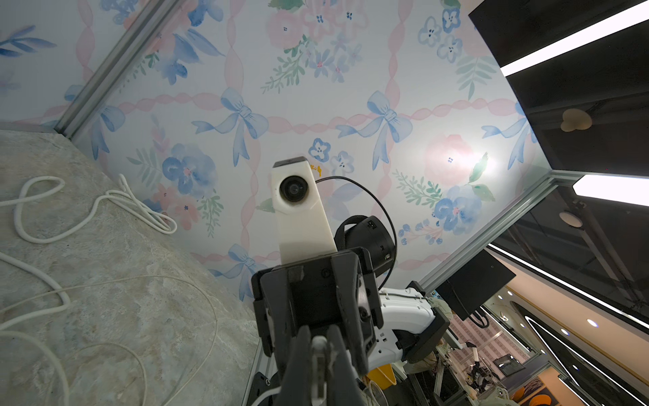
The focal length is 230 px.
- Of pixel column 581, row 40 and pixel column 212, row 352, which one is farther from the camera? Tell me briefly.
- I'd go with pixel column 581, row 40.
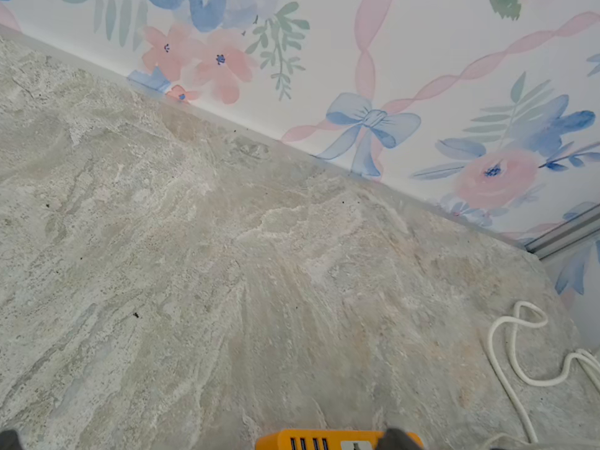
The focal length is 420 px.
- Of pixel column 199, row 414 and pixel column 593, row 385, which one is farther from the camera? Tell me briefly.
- I'd go with pixel column 593, row 385.
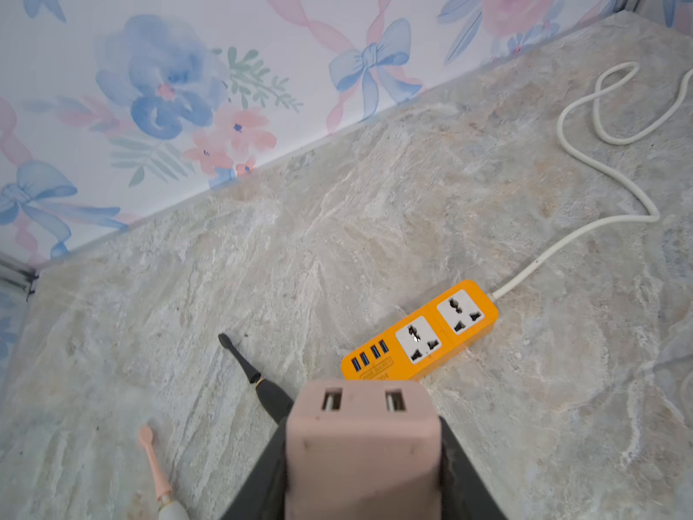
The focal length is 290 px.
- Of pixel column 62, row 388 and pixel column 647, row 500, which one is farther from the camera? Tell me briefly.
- I'd go with pixel column 62, row 388.
